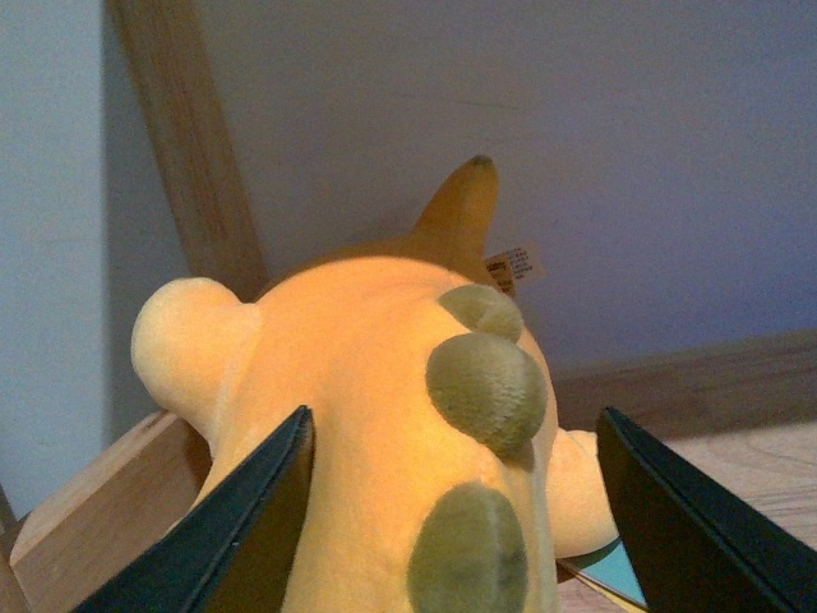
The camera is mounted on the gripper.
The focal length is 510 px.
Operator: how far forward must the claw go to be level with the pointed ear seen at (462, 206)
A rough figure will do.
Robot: 0.22 m along the approach axis.
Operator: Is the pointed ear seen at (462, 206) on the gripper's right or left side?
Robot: Easy: right.
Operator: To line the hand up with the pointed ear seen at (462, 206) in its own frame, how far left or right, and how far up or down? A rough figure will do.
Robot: It's 0.02 m to the right and 0.03 m down.
